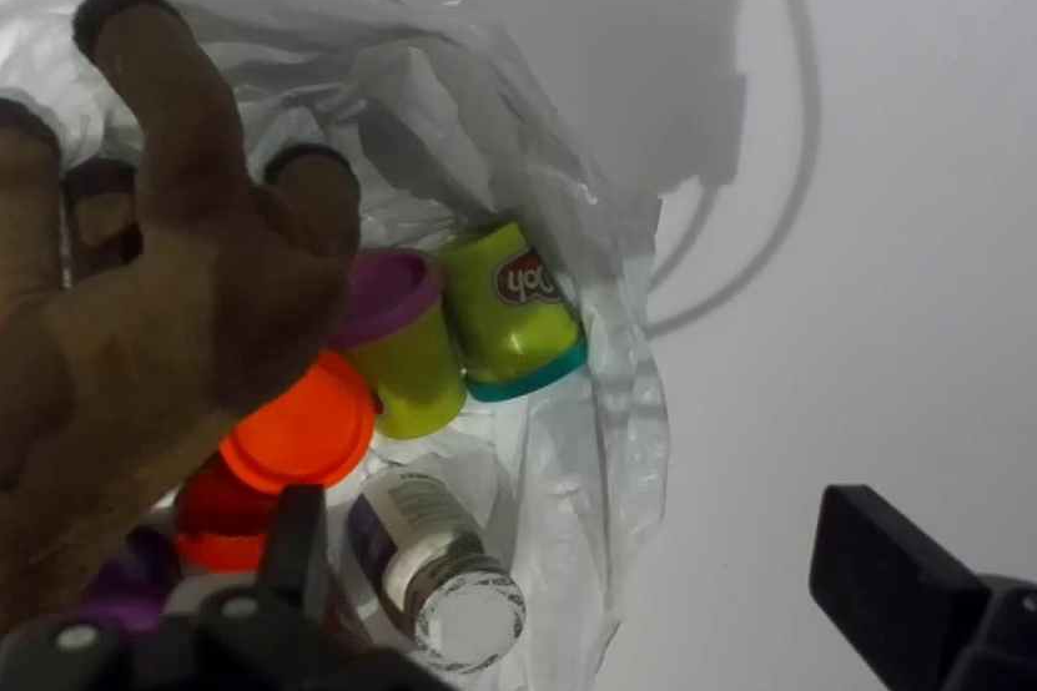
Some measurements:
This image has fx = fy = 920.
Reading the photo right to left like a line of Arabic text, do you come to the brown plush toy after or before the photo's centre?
after

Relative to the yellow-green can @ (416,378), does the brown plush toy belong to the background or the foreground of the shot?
the foreground

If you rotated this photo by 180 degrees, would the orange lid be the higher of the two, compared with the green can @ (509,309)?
yes

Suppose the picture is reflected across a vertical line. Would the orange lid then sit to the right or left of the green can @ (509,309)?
right

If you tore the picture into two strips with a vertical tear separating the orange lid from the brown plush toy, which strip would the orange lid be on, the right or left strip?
right

